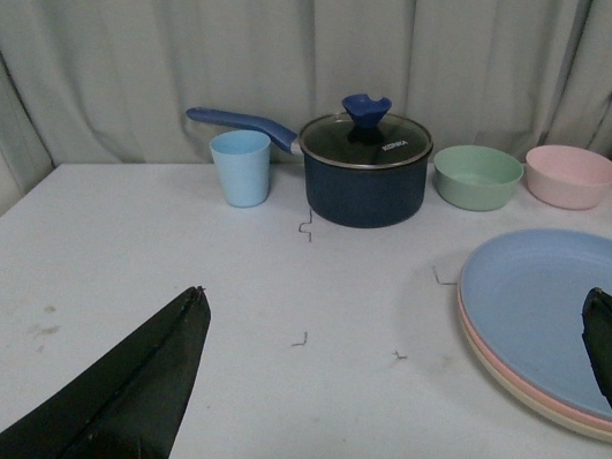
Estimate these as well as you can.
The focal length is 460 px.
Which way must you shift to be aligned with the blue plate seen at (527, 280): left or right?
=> Right, as far as I can tell.
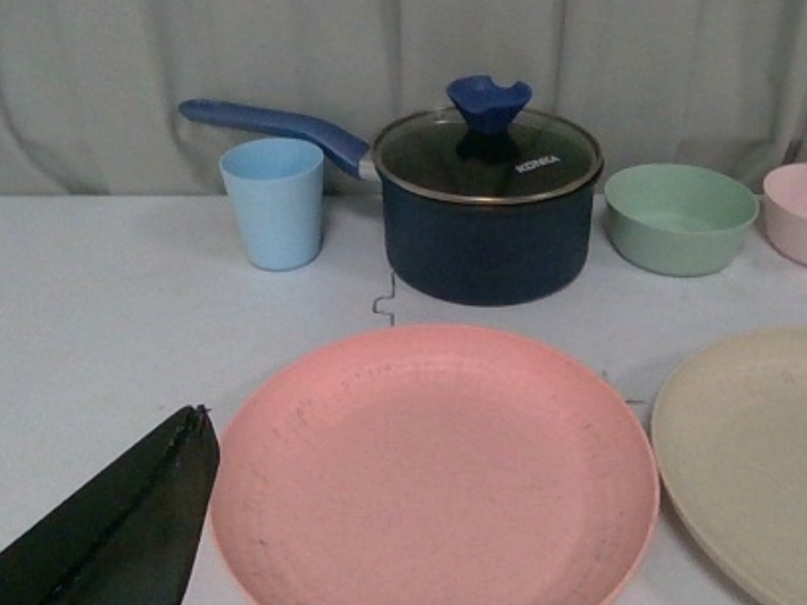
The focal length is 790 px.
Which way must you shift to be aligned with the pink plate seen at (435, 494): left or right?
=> Left, as far as I can tell.
